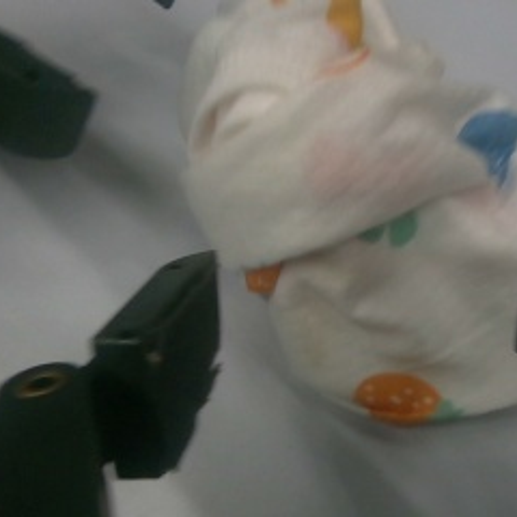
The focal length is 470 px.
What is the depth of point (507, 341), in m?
0.125
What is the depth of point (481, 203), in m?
0.127
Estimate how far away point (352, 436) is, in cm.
12.7
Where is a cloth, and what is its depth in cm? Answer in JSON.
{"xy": [382, 184], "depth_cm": 11.0}
